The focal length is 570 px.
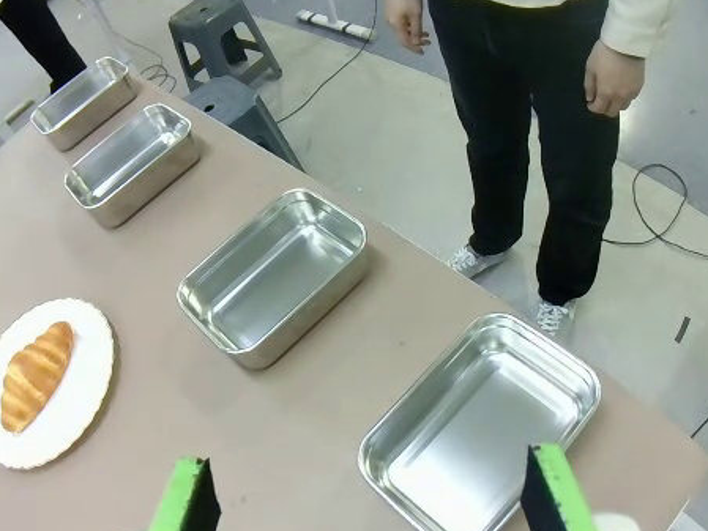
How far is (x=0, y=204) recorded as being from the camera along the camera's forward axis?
0.852 meters

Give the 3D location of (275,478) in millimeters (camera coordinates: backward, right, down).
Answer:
(-484, -71, 190)

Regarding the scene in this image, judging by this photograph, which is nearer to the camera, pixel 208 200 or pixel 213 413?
pixel 213 413

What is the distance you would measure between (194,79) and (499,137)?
1784 mm

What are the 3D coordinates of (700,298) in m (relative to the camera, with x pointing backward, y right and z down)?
(-1.374, 0.959, 0.075)

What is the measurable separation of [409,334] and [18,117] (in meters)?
3.304

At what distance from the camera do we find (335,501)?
0.461 m

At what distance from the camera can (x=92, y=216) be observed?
710 mm

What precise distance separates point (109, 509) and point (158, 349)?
184mm

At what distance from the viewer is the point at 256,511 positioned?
469 mm

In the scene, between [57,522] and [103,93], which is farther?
[103,93]

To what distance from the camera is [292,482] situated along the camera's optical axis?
18.83 inches

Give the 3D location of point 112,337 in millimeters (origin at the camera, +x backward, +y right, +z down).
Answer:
(-607, -275, 80)

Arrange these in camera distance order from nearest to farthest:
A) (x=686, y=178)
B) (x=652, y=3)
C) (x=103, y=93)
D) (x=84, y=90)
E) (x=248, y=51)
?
1. (x=652, y=3)
2. (x=103, y=93)
3. (x=84, y=90)
4. (x=686, y=178)
5. (x=248, y=51)

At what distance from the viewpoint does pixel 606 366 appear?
1.348 m

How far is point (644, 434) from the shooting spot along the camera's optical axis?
0.434 m

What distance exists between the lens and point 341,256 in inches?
23.80

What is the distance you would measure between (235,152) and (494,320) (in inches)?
17.75

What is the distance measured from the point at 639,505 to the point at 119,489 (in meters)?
0.486

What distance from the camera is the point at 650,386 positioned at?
4.203 ft

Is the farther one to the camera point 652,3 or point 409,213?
point 409,213

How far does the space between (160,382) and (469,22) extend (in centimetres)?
73.3

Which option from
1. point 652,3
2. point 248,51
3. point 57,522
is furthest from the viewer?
point 248,51
